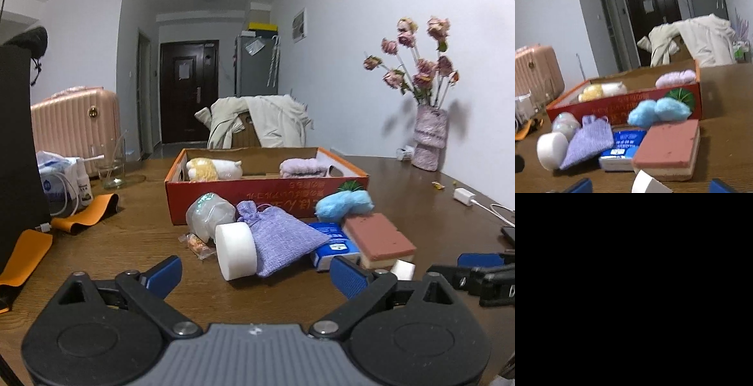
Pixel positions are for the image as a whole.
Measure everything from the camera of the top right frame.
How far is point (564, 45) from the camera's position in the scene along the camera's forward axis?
3008mm

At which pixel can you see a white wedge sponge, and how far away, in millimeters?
[648,190], 192 millimeters

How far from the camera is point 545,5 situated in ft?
9.329

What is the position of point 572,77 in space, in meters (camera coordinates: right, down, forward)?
(-0.957, -0.314, 3.155)

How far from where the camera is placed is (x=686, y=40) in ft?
3.966

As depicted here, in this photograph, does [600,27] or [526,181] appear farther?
[600,27]

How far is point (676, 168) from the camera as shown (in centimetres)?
21.9

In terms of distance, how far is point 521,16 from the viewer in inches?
117.46

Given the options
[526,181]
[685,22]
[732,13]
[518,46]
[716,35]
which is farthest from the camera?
[518,46]

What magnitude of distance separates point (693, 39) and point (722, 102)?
87.8 centimetres

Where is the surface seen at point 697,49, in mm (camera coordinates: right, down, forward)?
(369, -287, 1188)

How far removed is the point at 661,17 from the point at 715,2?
6.671 feet

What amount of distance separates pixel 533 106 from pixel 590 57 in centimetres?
238.7

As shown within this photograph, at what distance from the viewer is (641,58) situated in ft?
16.702

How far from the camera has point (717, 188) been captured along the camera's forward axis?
11.0 cm

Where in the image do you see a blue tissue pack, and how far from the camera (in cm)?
(622, 151), 27.6 cm

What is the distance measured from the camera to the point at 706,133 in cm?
31.3

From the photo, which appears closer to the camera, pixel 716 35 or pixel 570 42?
pixel 716 35

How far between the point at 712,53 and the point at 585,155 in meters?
1.062
